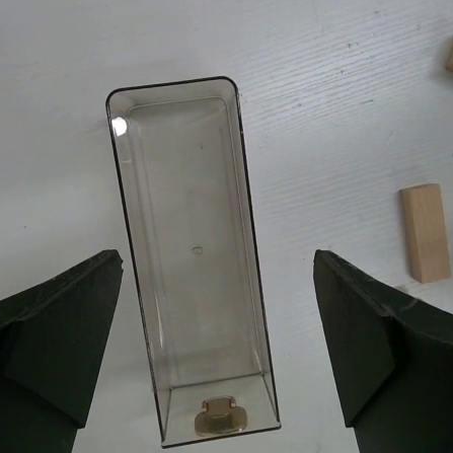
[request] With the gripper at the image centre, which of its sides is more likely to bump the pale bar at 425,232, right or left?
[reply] Right
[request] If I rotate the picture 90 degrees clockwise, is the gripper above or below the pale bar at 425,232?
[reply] Above
